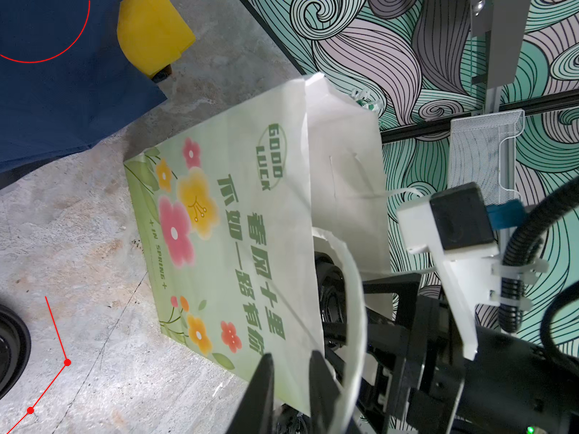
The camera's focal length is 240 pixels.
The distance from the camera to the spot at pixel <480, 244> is 13 centimeters.
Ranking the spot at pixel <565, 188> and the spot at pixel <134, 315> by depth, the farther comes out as the spot at pixel <134, 315>.
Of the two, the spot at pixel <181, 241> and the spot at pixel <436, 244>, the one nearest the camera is the spot at pixel <436, 244>.
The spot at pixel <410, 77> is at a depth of 64 centimeters.
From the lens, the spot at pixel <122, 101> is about 24 centimeters away.
